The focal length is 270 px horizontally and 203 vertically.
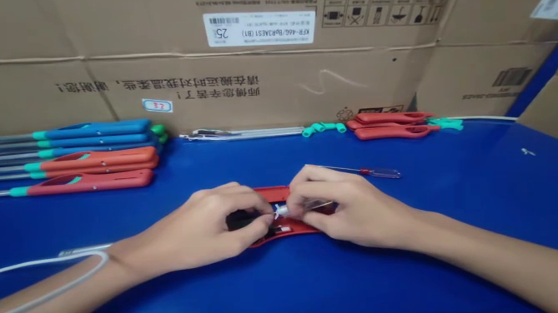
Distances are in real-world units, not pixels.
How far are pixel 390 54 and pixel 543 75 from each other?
304mm

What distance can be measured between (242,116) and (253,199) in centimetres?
26.9

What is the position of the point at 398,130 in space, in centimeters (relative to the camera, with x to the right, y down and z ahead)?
(20.2, -5.7, 45.8)

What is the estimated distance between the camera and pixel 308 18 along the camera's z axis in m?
0.358

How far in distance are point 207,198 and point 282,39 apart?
0.305 m

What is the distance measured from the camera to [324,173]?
0.244m

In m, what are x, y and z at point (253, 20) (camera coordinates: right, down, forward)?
(-0.033, -0.229, 0.349)

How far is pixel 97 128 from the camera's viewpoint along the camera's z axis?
365 millimetres

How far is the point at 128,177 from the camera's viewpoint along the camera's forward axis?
33.2 cm

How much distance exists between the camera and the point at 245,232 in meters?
0.222

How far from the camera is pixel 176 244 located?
19.8 cm

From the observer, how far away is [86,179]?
0.336m

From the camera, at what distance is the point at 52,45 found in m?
0.341

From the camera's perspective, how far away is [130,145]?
1.250ft

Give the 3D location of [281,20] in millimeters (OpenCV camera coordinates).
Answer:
(3, -233, 355)

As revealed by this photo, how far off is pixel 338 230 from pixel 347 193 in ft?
0.151

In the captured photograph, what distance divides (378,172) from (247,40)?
0.962ft
